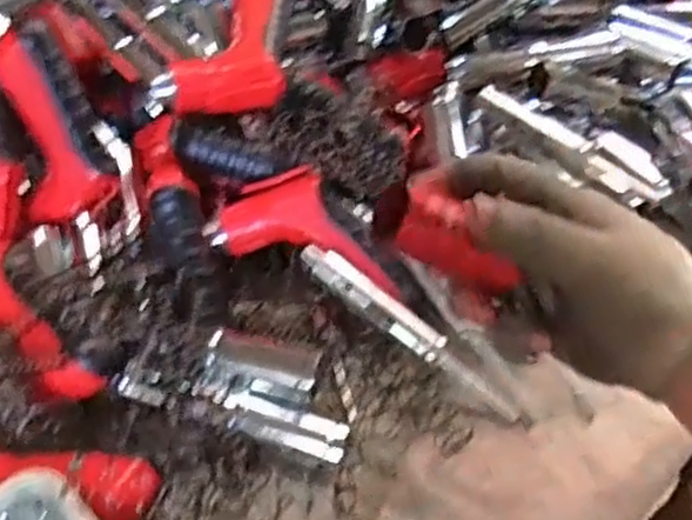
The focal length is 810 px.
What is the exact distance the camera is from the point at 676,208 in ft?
1.854

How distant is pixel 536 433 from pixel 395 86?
29.7 cm

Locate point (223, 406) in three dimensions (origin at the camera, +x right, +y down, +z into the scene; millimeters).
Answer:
(-64, 77, 417)

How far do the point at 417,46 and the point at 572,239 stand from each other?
13.66 inches

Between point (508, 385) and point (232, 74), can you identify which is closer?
point (508, 385)

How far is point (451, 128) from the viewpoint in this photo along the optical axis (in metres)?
0.565

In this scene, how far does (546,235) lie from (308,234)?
0.624ft

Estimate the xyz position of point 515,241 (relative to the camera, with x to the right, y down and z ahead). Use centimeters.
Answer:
(6.7, -0.7, 33.2)

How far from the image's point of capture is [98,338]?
416 mm

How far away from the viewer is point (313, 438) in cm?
42.6

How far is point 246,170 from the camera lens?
1.706ft

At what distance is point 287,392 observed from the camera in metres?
0.429

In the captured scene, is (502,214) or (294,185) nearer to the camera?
(502,214)

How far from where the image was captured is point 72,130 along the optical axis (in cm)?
49.1

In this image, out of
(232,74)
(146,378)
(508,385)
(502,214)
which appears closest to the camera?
(502,214)

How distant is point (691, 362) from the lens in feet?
1.094

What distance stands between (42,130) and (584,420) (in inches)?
14.33

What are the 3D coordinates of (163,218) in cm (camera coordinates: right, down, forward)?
(-11.0, -2.5, 48.0)

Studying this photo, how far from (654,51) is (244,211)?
0.379 metres

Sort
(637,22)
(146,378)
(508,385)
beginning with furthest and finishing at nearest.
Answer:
(637,22)
(508,385)
(146,378)

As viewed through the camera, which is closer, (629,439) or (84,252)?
(629,439)

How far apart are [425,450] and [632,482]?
112 mm

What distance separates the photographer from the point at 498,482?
0.435 metres
